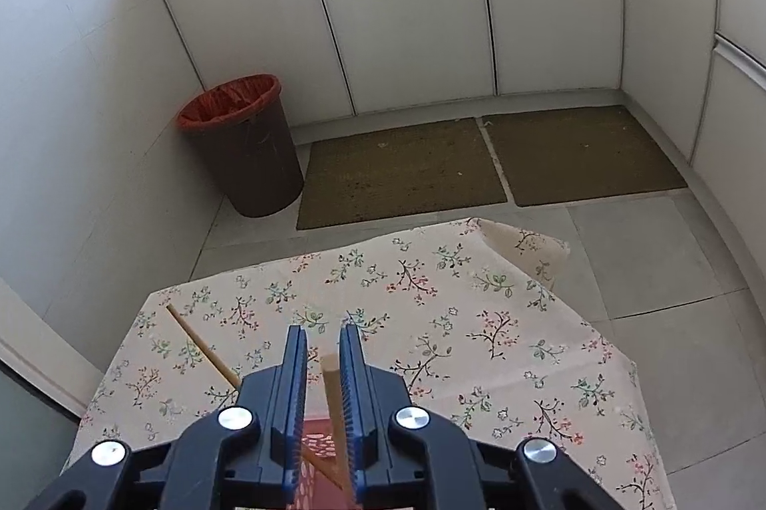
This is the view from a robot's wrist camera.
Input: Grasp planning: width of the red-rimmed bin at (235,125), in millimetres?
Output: 219 mm.
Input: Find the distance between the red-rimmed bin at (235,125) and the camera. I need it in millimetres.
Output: 848 mm.
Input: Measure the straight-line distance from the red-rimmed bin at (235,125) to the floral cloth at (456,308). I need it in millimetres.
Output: 634 mm.
